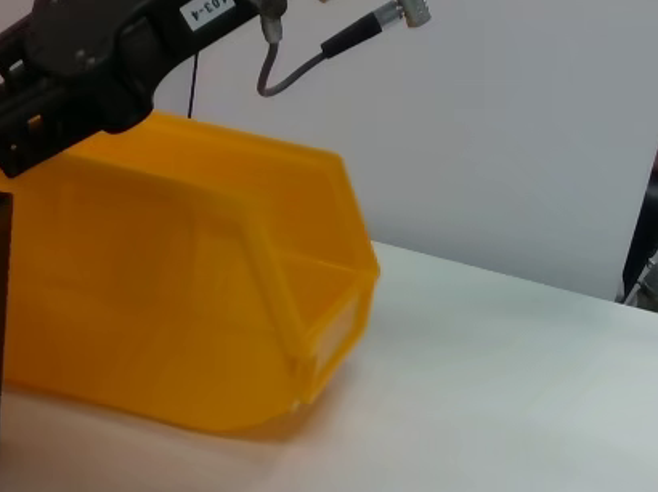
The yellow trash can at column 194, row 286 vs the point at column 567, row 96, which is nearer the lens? The yellow trash can at column 194, row 286.
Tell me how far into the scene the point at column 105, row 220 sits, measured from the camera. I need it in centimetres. 43.4 cm.
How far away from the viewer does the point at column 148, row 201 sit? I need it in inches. 16.7 in.
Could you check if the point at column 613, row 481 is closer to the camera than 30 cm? Nope.
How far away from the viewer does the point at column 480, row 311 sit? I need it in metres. 0.711 m.
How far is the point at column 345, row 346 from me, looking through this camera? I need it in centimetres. 51.5 cm.
